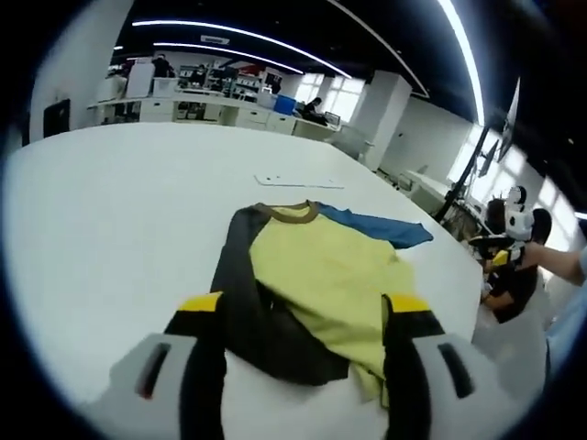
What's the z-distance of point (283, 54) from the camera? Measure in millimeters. That's 4482 millimeters.
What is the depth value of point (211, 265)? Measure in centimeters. Around 22.5 centimeters.
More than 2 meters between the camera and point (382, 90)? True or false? True
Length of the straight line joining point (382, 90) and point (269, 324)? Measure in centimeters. The distance is about 466.3 centimeters.
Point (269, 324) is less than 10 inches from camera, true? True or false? True
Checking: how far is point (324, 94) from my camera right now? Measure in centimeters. 536.6 centimeters.
